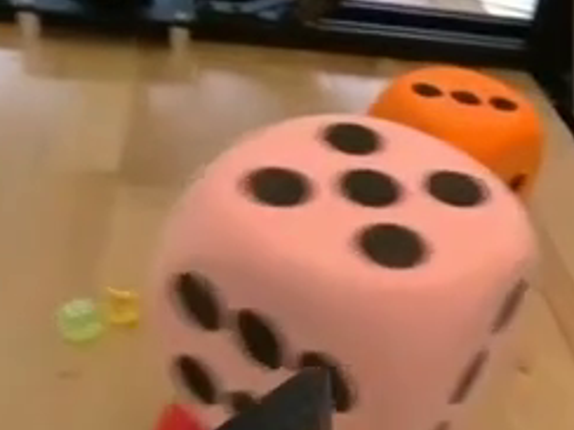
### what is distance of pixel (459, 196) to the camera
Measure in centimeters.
19.5

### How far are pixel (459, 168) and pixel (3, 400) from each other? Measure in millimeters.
227

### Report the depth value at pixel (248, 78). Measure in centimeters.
60.0

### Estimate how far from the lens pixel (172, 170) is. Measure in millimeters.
485

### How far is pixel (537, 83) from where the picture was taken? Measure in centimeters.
64.8

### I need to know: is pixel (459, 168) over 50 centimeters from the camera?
No.

